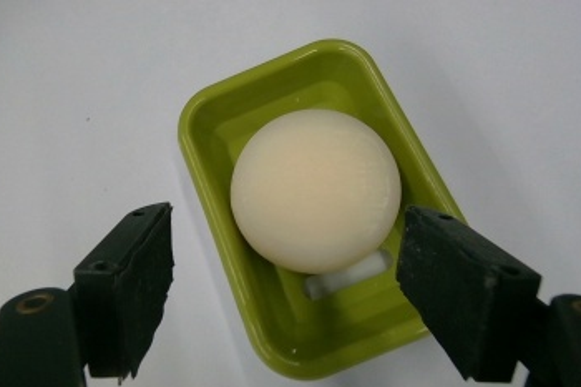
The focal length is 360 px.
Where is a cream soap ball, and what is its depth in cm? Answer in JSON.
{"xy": [316, 180], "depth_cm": 13.5}
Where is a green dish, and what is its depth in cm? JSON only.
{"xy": [312, 336], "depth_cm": 14.7}
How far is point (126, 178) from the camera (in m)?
0.20
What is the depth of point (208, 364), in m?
0.17
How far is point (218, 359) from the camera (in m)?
0.17
